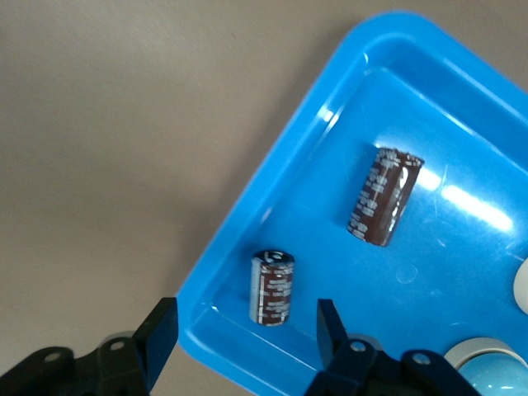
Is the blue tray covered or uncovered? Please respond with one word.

Uncovered

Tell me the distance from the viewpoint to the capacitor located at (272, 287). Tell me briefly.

The depth is 0.216 metres.

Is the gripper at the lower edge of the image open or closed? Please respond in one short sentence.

The gripper is open.

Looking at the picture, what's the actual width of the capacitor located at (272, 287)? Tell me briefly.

Looks like 0.028 metres.

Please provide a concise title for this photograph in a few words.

Cylindrical Capacitors in a Blue Tray

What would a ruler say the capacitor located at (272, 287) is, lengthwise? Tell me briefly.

It measures roughly 0.052 metres.

